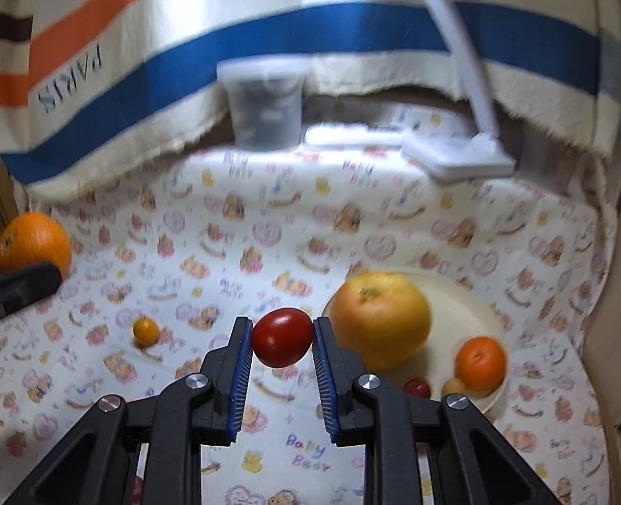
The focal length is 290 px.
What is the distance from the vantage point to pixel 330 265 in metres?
0.349

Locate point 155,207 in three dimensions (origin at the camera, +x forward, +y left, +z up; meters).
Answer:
(0.355, 0.209, 0.062)

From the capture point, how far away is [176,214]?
1.165 ft

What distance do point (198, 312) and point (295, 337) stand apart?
0.227m

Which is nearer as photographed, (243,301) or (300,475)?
(300,475)

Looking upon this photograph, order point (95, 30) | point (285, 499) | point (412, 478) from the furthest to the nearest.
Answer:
1. point (95, 30)
2. point (285, 499)
3. point (412, 478)

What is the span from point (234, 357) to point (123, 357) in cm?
23.2

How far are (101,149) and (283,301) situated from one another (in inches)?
11.47

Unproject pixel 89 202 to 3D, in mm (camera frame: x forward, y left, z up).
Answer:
(372, 357, 82)

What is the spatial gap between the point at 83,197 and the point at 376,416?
20.02 inches

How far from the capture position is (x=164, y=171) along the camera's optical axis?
0.322m

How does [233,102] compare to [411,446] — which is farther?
[233,102]

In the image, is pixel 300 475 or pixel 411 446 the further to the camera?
pixel 300 475

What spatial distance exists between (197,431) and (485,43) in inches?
13.68

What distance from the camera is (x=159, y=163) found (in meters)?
0.319

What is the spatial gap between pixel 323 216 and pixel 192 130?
0.578 feet

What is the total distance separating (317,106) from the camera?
366 millimetres

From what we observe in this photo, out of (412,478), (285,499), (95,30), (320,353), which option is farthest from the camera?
(95,30)

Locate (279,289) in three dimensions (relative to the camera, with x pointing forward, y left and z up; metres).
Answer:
(0.342, 0.036, -0.044)

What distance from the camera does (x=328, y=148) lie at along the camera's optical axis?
0.314 meters

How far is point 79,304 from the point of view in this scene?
0.294 m

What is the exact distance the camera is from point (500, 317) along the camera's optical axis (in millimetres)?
301

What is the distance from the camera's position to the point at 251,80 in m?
0.255
